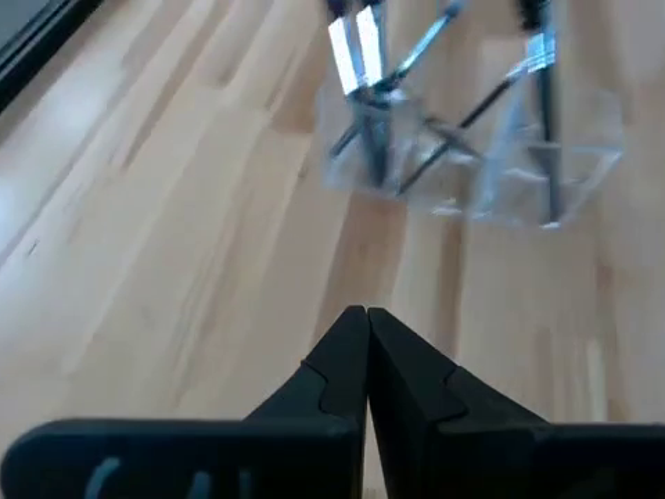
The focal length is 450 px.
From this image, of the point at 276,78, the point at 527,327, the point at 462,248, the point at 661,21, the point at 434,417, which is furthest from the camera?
the point at 661,21

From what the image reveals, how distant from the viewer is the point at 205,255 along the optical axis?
0.312 metres

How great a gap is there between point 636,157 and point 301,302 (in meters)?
0.297

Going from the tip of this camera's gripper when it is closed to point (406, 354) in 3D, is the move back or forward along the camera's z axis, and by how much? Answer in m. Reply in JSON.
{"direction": "back", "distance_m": 0.029}

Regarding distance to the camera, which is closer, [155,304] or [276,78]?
[155,304]

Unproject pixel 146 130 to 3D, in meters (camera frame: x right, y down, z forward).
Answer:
(-0.157, -0.100, 0.378)

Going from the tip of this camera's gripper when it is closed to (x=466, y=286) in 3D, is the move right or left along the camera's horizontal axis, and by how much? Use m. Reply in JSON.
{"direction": "right", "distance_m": 0.079}

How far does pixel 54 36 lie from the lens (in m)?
0.435

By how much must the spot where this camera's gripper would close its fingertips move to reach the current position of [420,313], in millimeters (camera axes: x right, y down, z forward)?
(46, 21, 178)

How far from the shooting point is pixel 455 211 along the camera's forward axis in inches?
13.07

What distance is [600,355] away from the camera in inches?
10.70

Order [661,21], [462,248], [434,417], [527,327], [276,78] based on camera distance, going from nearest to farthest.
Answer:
[434,417]
[527,327]
[462,248]
[276,78]
[661,21]

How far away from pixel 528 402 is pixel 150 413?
21.7cm

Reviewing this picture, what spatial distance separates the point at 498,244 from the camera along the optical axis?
317mm

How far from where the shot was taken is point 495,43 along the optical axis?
44.6cm

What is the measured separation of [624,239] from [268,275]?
253mm

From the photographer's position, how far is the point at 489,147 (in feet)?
1.204

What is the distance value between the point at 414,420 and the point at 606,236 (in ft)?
1.032

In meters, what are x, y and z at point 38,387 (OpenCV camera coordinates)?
(-0.174, 0.081, 0.261)

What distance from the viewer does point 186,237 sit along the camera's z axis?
1.049 feet

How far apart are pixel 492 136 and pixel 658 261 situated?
152 millimetres

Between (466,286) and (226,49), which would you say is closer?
(466,286)

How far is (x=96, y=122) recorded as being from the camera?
38.4 cm

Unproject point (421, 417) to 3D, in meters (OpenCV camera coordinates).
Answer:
(0.013, 0.024, 0.063)

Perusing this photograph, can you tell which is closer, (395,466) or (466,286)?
(395,466)

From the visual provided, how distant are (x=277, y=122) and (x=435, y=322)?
21.5cm

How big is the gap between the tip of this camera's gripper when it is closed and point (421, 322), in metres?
0.183
